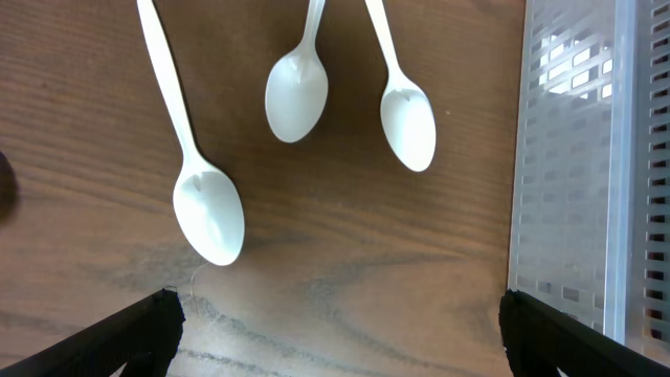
Do you know how far the fingertips are from the close spoon seen at (205, 198)?
A. 215 mm
B. 350 mm
C. 132 mm
D. 81 mm
Answer: C
